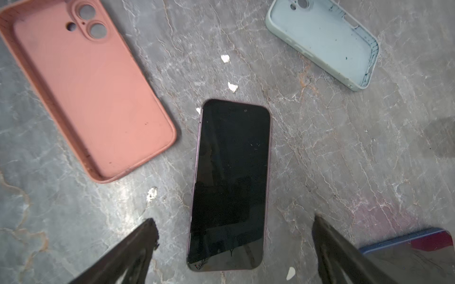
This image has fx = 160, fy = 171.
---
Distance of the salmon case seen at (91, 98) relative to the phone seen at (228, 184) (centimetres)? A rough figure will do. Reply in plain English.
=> The straight-line distance between the phone seen at (228, 184) and the salmon case seen at (91, 98) is 14 cm.
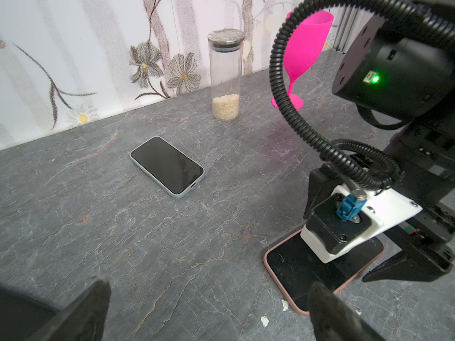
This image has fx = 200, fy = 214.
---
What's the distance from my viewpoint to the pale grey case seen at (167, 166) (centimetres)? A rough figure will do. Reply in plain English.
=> Measured from the camera, the pale grey case seen at (167, 166) is 37 cm away.
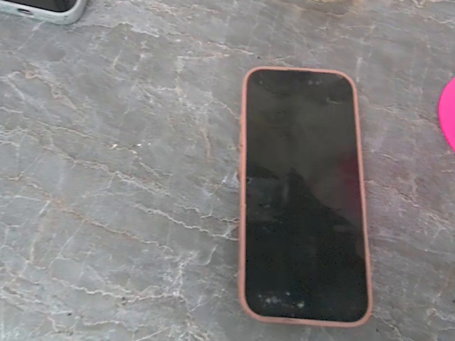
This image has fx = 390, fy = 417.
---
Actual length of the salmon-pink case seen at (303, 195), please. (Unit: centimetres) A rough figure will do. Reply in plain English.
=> In the real world, the longest dimension of the salmon-pink case seen at (303, 195) is about 15 cm.
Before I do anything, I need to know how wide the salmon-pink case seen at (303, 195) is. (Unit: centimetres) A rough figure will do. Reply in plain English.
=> The width of the salmon-pink case seen at (303, 195) is 7 cm.
